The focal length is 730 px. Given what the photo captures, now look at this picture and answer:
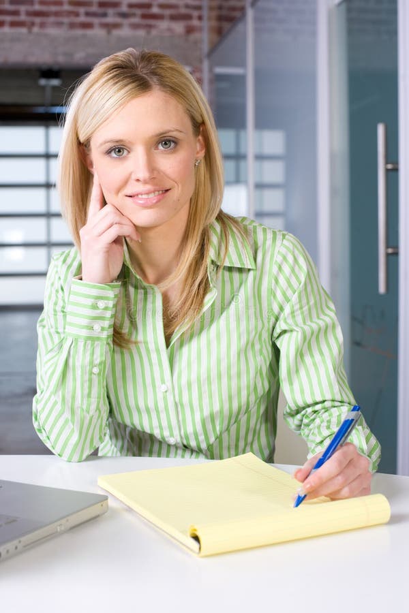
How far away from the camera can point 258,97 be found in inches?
175

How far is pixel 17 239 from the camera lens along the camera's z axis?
30.6ft

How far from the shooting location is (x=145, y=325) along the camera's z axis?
1.39 m

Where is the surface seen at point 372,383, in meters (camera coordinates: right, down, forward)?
(0.64, 0.30, 2.79)

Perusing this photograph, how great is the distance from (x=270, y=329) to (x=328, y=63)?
213 centimetres

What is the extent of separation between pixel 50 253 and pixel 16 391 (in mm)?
4092

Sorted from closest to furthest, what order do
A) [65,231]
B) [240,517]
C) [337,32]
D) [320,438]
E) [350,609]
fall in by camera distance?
[350,609]
[240,517]
[320,438]
[337,32]
[65,231]

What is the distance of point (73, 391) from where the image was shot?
1312mm

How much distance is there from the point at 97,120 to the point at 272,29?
3.01m

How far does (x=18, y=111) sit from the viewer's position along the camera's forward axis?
26.6 feet

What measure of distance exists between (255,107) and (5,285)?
5.70 metres

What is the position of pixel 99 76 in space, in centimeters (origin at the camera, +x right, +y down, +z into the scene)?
(-20, -43, 137)

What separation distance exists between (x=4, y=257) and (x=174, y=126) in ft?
27.5

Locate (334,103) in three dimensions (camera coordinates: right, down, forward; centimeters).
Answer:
(56, -88, 315)

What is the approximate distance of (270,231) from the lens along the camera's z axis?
4.86ft

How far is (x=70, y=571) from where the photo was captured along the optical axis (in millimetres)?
757

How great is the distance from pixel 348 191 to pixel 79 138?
1784 millimetres

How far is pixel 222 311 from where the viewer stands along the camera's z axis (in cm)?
141

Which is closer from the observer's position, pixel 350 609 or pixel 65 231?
pixel 350 609

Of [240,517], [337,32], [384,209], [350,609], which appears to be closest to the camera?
[350,609]

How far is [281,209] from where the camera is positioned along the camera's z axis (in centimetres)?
392

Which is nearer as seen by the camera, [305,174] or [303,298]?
[303,298]

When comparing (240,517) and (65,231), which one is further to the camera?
(65,231)
